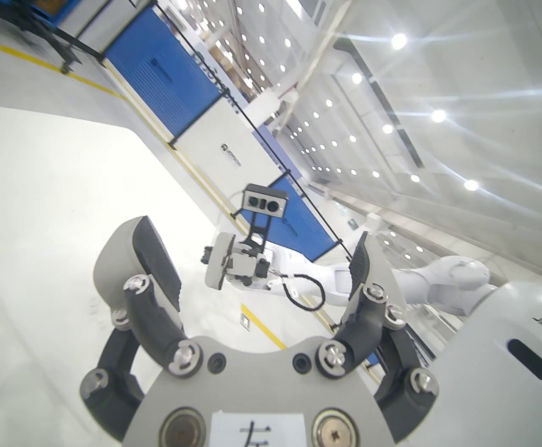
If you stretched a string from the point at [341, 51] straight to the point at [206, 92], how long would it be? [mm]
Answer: 2548 millimetres
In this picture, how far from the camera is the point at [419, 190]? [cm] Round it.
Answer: 412 centimetres
